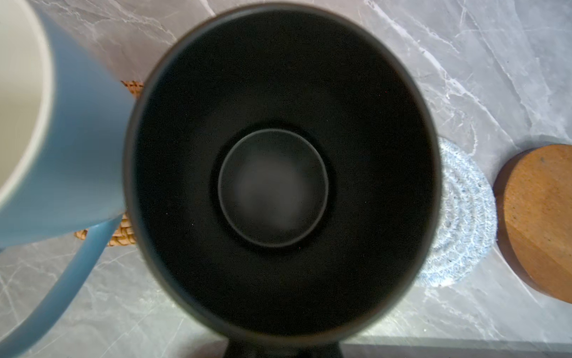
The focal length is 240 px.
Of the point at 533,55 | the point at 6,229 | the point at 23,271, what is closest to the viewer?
the point at 6,229

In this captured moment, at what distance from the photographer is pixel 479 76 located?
19.8 centimetres

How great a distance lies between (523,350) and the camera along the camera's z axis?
17.9cm

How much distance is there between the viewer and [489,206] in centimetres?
18.0

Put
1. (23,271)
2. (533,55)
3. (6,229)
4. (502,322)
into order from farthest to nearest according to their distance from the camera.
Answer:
(533,55) > (502,322) > (23,271) > (6,229)

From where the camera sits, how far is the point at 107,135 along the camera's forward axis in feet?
0.281

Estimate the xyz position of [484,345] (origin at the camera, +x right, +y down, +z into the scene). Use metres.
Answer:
(0.141, 0.110, 0.177)

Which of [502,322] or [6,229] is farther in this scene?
[502,322]

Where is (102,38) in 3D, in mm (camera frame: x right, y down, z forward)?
(-141, -101, 174)

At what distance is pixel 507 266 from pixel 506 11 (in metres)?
0.204

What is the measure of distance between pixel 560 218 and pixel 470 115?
0.092m

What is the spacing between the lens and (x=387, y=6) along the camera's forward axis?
197 millimetres

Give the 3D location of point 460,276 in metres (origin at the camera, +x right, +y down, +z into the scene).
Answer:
(0.123, 0.064, 0.174)

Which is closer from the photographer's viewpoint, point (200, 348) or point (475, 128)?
point (200, 348)

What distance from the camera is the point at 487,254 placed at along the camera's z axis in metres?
0.184

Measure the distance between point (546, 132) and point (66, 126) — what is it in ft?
1.014

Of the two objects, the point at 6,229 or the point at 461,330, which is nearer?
the point at 6,229

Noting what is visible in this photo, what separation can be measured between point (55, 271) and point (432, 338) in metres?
0.260

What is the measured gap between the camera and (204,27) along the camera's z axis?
0.062m

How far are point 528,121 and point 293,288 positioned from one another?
239 millimetres

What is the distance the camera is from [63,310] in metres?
0.103

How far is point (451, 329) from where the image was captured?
0.176m
